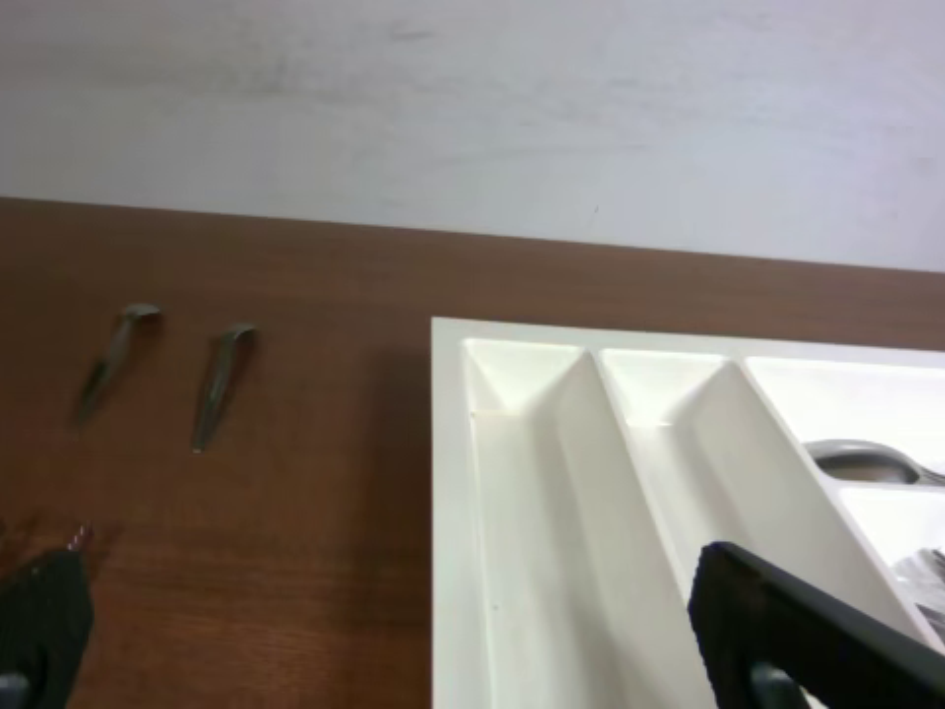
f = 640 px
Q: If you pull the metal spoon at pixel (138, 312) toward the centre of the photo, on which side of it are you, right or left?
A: right
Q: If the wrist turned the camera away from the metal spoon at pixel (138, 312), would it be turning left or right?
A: right
